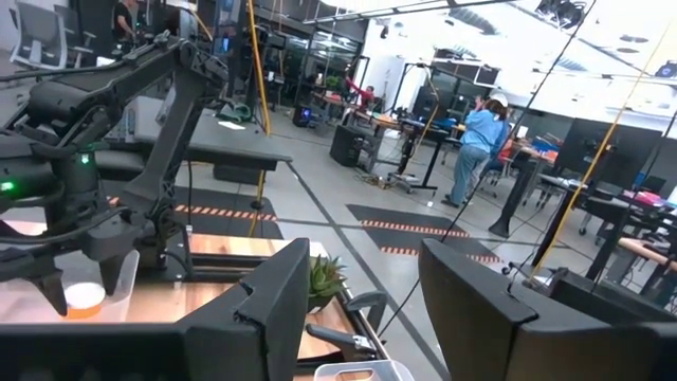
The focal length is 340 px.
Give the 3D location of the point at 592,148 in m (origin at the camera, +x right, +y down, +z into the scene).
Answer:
(1.887, -0.326, 2.508)

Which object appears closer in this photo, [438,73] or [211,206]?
[211,206]

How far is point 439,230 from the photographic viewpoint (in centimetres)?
392.2

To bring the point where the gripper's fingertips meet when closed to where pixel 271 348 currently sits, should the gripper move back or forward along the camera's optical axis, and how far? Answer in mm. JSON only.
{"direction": "back", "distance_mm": 46}

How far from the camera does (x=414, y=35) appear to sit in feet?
17.783

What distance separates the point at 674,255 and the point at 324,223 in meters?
2.505

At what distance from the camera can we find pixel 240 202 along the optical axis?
299.7 cm

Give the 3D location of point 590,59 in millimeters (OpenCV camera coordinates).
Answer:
(3419, -1791, 4579)

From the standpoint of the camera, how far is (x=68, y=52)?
153.91 inches

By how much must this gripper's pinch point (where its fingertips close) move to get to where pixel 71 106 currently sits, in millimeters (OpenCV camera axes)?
(-302, -113, 264)

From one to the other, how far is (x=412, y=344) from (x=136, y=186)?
1903mm

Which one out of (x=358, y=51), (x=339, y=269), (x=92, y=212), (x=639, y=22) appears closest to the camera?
(x=92, y=212)

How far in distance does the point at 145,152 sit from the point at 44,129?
65.6 cm

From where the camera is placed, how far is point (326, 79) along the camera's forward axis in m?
5.843

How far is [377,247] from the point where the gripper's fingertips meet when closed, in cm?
300.4

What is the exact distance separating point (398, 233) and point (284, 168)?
1760 millimetres

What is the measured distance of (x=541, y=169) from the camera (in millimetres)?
4005

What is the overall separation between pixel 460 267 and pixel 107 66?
0.508m

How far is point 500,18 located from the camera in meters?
4.910

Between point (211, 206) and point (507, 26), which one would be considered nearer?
point (211, 206)

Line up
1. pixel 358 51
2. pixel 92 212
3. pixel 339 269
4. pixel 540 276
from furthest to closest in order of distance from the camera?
pixel 358 51 → pixel 540 276 → pixel 339 269 → pixel 92 212

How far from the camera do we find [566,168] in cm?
269.6

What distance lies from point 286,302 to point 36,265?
1.450ft

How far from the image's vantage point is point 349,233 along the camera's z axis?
10.459 feet

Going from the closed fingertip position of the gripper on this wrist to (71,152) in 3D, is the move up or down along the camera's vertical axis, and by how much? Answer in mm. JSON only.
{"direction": "up", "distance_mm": 63}

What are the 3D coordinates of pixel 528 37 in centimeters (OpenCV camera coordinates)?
(273.4, -221.5, 486.1)

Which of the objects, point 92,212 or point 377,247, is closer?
point 92,212
